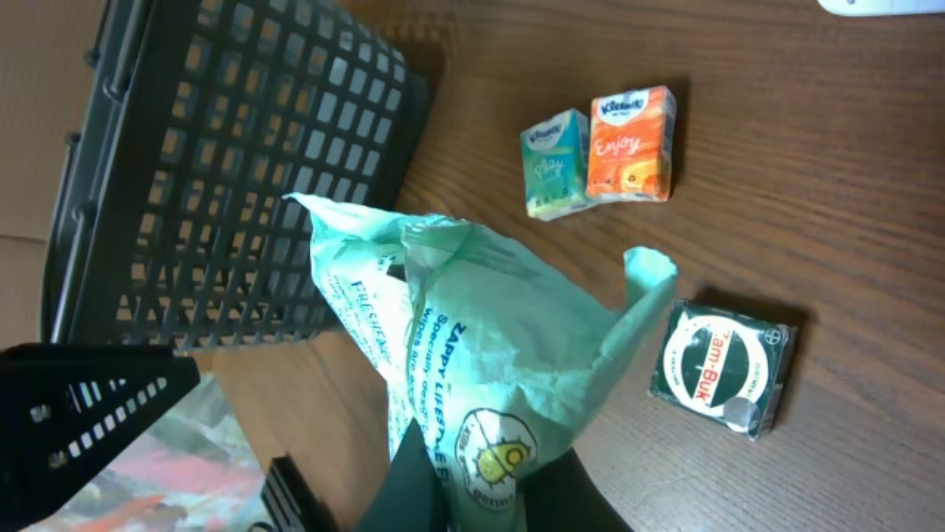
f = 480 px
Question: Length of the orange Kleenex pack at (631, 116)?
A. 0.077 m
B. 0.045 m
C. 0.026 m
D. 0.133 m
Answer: A

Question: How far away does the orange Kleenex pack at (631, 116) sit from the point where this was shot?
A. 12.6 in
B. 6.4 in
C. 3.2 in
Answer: A

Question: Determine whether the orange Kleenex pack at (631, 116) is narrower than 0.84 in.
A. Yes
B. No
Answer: B

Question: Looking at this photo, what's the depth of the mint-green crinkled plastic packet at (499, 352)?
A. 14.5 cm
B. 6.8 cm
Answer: B

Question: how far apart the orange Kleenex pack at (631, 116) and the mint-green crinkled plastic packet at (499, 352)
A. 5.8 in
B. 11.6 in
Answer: B

